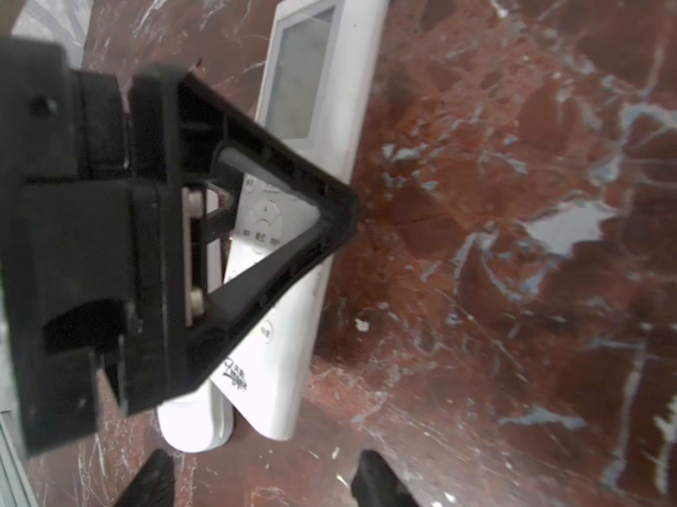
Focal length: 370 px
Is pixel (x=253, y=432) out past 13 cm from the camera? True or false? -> True
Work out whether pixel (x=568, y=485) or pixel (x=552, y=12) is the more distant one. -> Pixel (x=552, y=12)
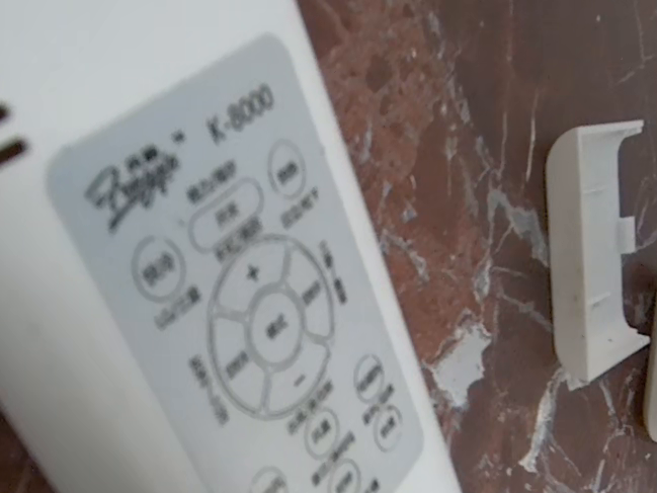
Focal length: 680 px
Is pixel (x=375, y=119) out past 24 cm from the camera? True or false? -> False
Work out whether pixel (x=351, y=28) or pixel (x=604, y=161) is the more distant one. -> Pixel (x=604, y=161)
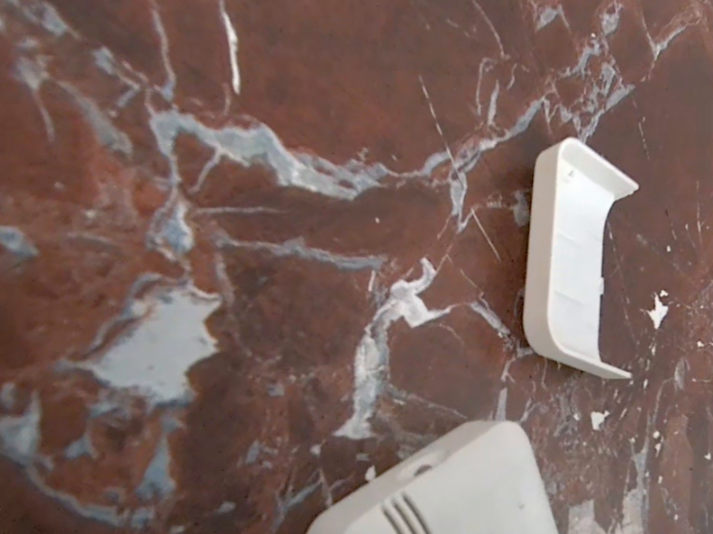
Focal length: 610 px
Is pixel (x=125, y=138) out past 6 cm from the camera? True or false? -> True
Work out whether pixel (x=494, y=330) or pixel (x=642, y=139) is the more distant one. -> Pixel (x=642, y=139)
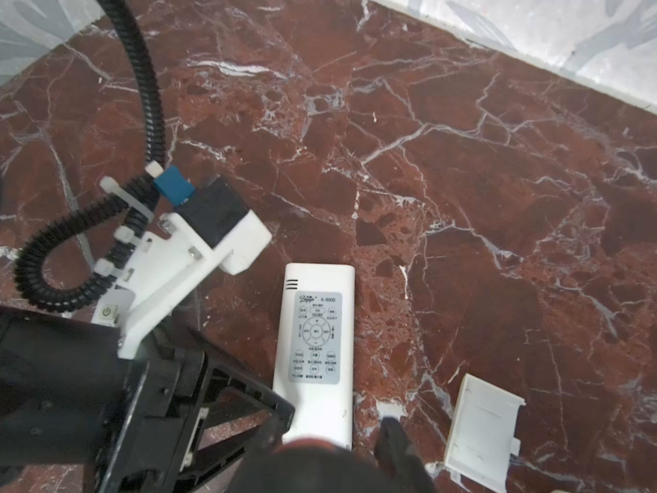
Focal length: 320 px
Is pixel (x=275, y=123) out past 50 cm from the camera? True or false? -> False
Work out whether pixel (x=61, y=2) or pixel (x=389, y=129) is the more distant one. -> Pixel (x=61, y=2)
